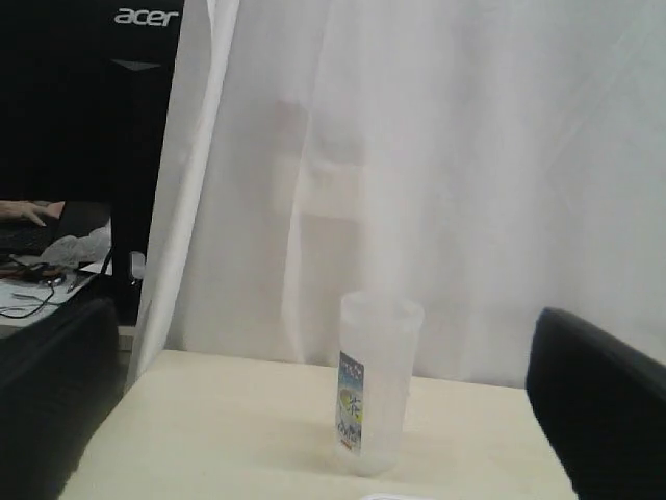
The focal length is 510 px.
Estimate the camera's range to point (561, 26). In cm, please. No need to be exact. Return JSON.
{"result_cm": 60}
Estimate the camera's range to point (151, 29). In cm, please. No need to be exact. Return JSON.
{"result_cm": 94}
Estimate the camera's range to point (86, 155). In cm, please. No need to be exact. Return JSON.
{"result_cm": 100}
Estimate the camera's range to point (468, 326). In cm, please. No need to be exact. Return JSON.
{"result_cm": 71}
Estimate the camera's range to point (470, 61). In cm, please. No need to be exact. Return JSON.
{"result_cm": 61}
